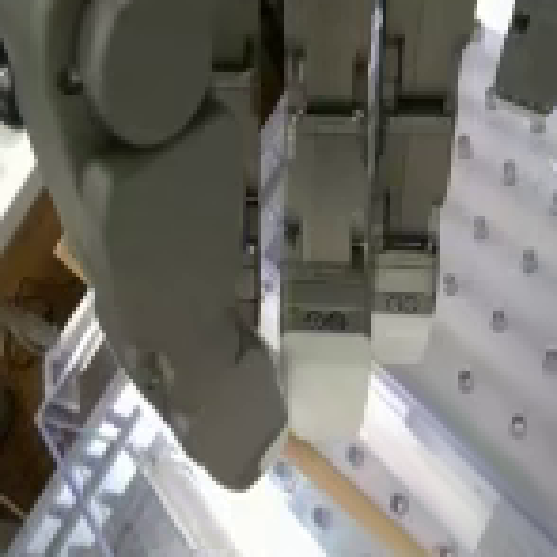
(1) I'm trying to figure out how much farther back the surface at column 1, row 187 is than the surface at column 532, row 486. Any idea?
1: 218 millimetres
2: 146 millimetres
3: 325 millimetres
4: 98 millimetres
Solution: 3
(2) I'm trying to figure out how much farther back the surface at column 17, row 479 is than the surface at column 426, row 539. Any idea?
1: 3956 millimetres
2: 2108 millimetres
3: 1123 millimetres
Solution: 3
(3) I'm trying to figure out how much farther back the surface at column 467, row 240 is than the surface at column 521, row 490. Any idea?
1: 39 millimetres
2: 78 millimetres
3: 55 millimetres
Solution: 1
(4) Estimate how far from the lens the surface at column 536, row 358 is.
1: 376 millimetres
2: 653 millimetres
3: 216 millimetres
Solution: 3
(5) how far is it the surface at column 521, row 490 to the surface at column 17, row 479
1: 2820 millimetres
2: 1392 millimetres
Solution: 2
